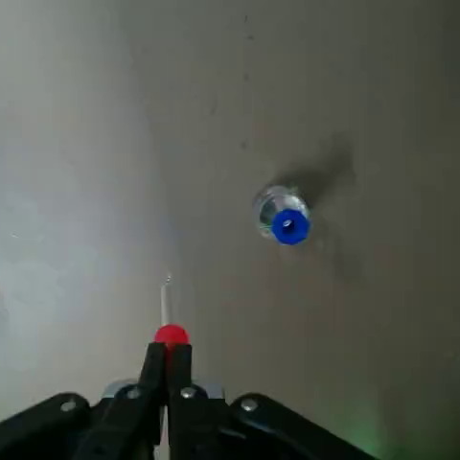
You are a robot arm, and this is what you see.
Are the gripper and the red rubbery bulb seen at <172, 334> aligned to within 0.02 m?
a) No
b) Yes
b
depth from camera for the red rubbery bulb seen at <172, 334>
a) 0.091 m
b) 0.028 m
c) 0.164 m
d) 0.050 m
c
